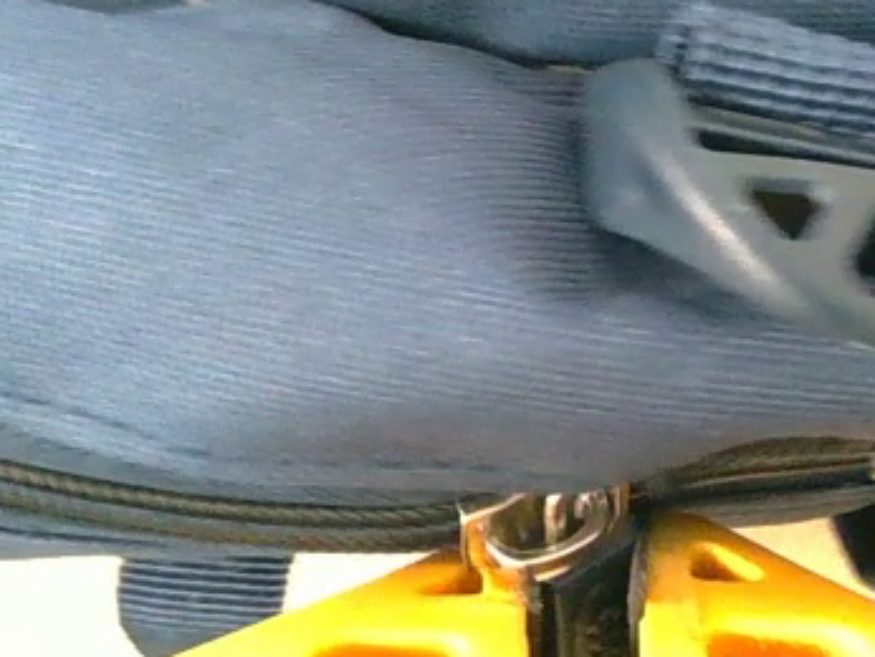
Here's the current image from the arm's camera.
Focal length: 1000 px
Q: To bring the bag at [233, 221] into line with the stationary gripper, toward which side of the picture should it be moved?
A: right
Q: In the wrist camera image, does the metal slider at [537, 529] need to be moved right or left to be at the grey buckle at [828, 208]?
A: right
Q: To reach the bag at [233, 221], which vertical direction in the picture must the metal slider at [537, 529] travel?
A: up
Q: On screen, must the metal slider at [537, 529] move down or up to reach the grey buckle at [828, 208]?
A: up
